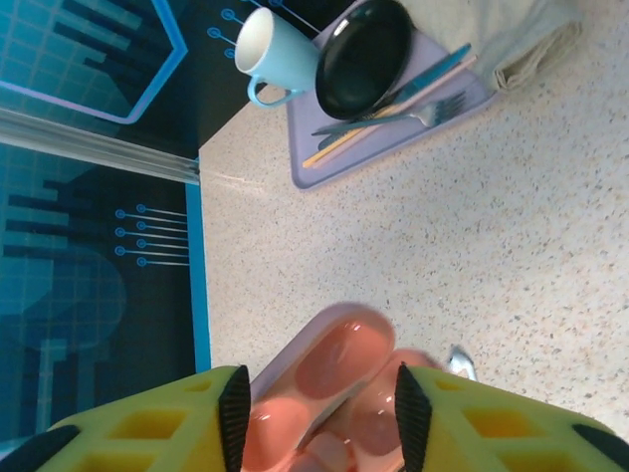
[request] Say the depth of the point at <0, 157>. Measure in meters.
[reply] I'd say 0.637 m.
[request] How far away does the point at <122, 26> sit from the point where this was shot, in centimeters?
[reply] Maybe 52.9 cm.
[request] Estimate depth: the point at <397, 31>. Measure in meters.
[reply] That's 0.449 m.
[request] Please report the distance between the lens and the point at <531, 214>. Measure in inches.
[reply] It's roughly 13.3 in from the lens.
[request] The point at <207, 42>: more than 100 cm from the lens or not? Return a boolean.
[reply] false
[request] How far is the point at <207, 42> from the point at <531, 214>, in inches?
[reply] Approximately 19.5 in.
